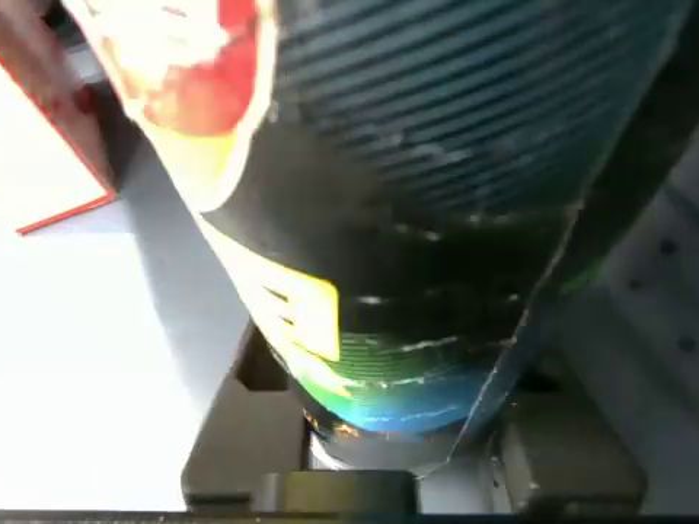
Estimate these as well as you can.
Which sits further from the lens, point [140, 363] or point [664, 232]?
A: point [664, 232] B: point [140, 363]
B: point [140, 363]
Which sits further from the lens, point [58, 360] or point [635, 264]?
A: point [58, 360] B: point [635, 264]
A: point [58, 360]
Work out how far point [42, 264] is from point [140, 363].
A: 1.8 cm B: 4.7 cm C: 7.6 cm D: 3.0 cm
C: 7.6 cm
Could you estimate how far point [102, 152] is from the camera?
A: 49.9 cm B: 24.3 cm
B: 24.3 cm
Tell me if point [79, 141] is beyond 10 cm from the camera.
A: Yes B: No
A: Yes
